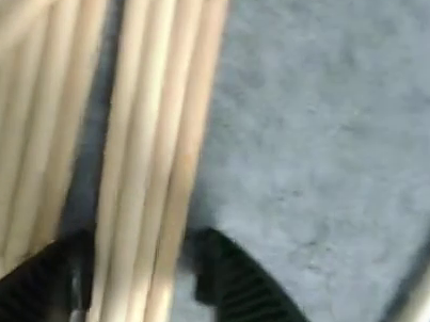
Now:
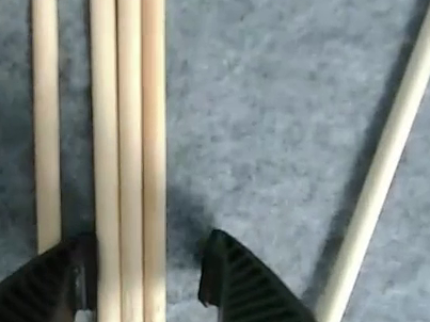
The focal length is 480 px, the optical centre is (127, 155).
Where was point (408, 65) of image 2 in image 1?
out of view
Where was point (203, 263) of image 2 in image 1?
on the gripper
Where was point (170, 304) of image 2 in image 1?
out of view
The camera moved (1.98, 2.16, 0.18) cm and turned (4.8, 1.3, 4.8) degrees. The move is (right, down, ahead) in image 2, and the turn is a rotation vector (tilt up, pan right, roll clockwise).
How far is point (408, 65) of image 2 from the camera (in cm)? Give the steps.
Same point in image 1: out of view, so can't triangulate
Depth by eye ≈ 12.4 cm
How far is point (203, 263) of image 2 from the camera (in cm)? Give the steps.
Same point in image 1: it moves with the camera, so can't triangulate
Depth by eye ≈ 11.8 cm
